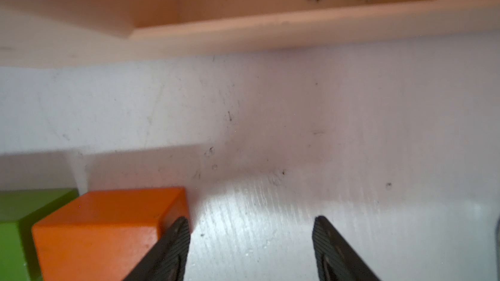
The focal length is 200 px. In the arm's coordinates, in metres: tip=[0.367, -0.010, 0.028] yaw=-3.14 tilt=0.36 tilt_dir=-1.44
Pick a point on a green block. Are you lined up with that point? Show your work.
Green block: at (21, 213)
Spot straight below the gripper: (256, 206)
Error right in the picture ≈ -0.113 m
Error up in the picture ≈ 0.003 m
Picture right, in the arm's axes = (cos(yaw), sin(yaw)) = (cos(-3.14), sin(-3.14)) = (-1.000, -0.002)
Picture up, in the arm's axes = (-sin(yaw), cos(yaw)) = (0.002, -1.000)
Move = error right × picture right + error up × picture up = -0.113 × (-1.000, -0.002) + 0.003 × (0.002, -1.000) = (0.113, -0.003) m
New position = tip + move = (0.367, -0.010) + (0.113, -0.003) = (0.480, -0.013) m
Length of the move = √(0.113² + (-0.003)²) = 0.113 m
Lined up (within 0.02 m)? 0.113 ≥ 0.02, so no
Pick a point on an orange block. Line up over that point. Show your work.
Orange block: at (94, 238)
Spot straight below the gripper: (256, 206)
Error right in the picture ≈ -0.072 m
Error up in the picture ≈ -0.003 m
Picture right, in the arm's axes = (cos(yaw), sin(yaw)) = (cos(-3.14), sin(-3.14)) = (-1.000, -0.002)
Picture up, in the arm's axes = (-sin(yaw), cos(yaw)) = (0.002, -1.000)
Move = error right × picture right + error up × picture up = -0.072 × (-1.000, -0.002) + (-0.003) × (0.002, -1.000) = (0.072, 0.003) m
New position = tip + move = (0.367, -0.010) + (0.072, 0.003) = (0.439, -0.007) m
Length of the move = √(0.072² + 0.003²) = 0.072 m
Lined up before the move (within 0.02 m)? 0.072 ≥ 0.02, so no
